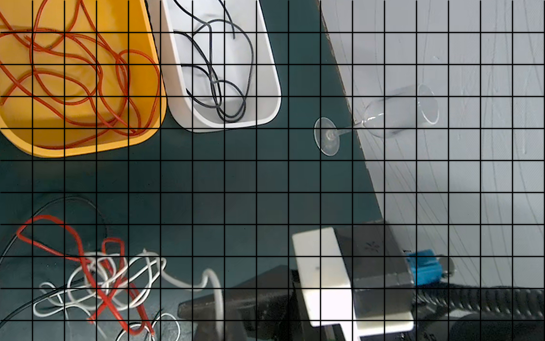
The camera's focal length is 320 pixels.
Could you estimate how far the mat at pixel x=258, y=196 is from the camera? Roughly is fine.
50 cm.
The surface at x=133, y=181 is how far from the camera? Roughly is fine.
37 cm.
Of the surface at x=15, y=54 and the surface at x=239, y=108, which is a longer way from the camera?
The surface at x=239, y=108.
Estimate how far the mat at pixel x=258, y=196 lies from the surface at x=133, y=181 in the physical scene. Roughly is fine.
19 cm.
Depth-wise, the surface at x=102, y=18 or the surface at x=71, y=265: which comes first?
The surface at x=71, y=265.
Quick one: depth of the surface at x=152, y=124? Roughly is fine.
33 cm.
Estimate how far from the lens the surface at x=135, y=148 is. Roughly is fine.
37 cm.
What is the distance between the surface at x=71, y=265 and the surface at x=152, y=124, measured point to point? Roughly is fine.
16 cm.
